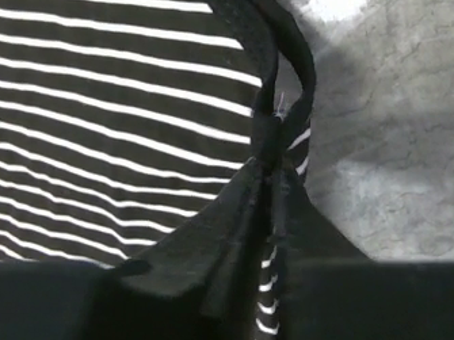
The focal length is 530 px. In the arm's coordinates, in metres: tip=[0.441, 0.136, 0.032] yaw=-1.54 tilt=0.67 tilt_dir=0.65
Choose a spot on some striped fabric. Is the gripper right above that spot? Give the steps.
Striped fabric: at (50, 94)
Spot straight below the gripper: (293, 149)
Gap right in the image ~ -0.096 m
Gap up in the image ~ 0.006 m
Image right, in the arm's axes = (cos(yaw), sin(yaw)) = (cos(-1.54), sin(-1.54)) = (0.031, -1.000)
Image up, in the arm's axes = (-sin(yaw), cos(yaw)) = (1.000, 0.031)
Move = gap right * image right + gap up * image up = -0.096 * (0.031, -1.000) + 0.006 * (1.000, 0.031) = (0.003, 0.096) m
New position = tip + move = (0.441, 0.136) + (0.003, 0.096) = (0.444, 0.232) m
Distance to move = sqrt(0.003**2 + 0.096**2) = 0.096 m
Lined up (within 0.02 m)? 0.096 >= 0.02, so no
